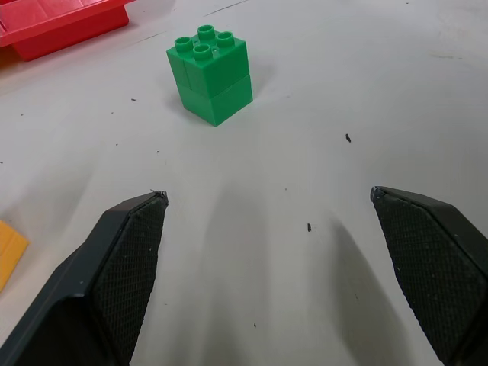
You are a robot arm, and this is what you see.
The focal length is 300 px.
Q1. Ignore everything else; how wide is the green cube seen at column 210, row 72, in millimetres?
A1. Somewhere near 43 mm.

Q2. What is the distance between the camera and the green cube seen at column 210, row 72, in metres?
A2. The depth is 0.149 m.

